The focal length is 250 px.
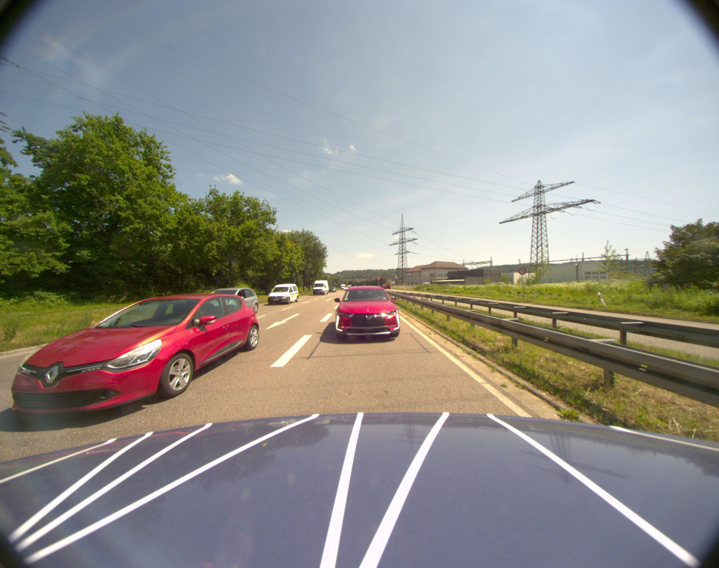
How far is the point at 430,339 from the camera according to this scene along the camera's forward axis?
7485 mm

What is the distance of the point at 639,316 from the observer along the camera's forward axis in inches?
550

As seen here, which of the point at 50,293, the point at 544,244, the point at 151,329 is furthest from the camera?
the point at 544,244

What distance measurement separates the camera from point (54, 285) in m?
18.0

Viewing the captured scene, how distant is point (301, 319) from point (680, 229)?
108 ft

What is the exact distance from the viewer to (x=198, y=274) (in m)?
38.3

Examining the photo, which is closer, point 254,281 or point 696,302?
point 696,302

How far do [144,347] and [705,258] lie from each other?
30.5 metres

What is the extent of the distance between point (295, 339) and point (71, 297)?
1991cm

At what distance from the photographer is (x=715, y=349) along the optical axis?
14.0 feet

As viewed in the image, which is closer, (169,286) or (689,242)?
(689,242)

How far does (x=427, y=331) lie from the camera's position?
338 inches

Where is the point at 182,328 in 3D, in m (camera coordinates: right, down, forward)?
(-3.08, 0.71, 4.35)

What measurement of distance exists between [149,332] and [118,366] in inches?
92.0

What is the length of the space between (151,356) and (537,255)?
6781cm

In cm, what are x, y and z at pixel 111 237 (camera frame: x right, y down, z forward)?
(-1965, -385, 1987)

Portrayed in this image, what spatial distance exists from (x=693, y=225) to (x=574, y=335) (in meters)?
27.0

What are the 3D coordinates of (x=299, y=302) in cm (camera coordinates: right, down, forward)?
(-592, 157, 2439)

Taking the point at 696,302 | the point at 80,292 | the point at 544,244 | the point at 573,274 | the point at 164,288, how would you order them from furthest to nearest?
the point at 544,244 → the point at 573,274 → the point at 164,288 → the point at 80,292 → the point at 696,302

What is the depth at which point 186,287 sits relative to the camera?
33.1m

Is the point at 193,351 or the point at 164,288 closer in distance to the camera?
the point at 193,351

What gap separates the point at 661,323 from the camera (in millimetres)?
11709

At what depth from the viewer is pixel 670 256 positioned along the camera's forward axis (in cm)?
2100
